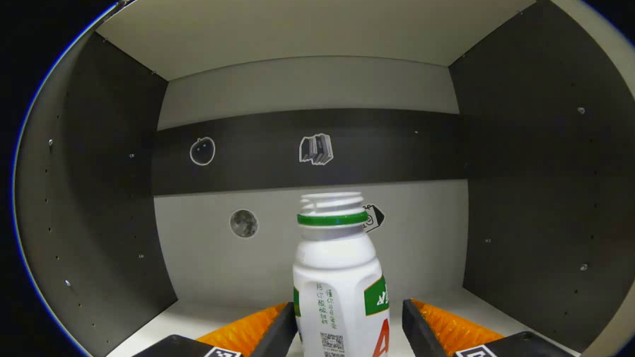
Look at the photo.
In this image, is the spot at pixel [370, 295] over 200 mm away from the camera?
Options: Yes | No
No
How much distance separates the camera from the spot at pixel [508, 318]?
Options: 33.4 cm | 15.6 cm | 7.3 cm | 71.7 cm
15.6 cm
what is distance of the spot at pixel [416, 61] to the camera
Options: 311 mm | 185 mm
311 mm
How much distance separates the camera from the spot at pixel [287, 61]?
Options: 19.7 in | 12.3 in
12.3 in
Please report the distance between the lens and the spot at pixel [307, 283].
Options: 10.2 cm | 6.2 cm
10.2 cm
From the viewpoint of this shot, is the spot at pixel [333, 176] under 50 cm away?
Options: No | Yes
Yes
